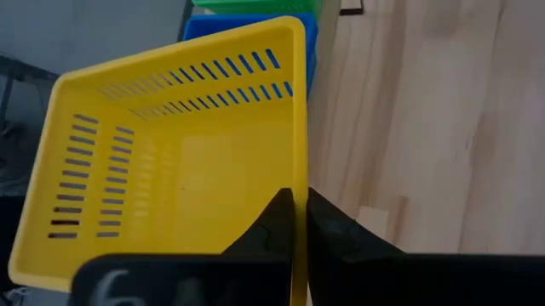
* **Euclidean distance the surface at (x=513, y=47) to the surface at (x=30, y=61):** 317.5cm.
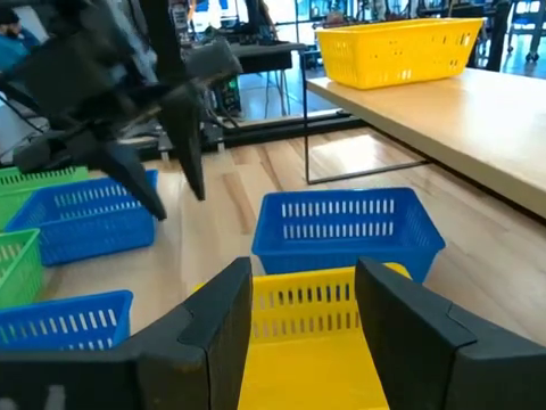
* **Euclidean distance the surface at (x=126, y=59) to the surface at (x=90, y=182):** 28.9cm.
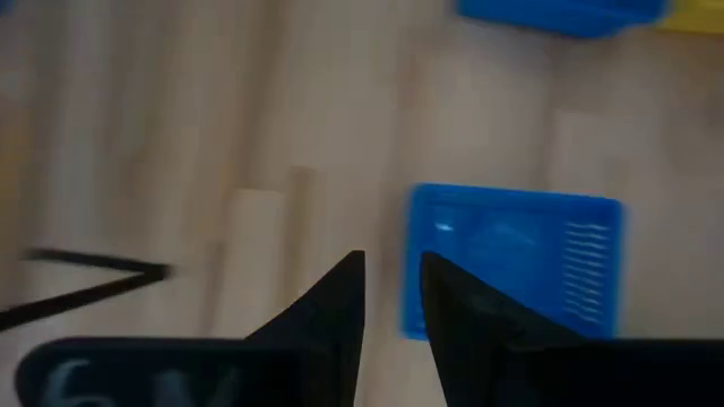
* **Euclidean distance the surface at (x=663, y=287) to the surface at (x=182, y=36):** 48.3cm.
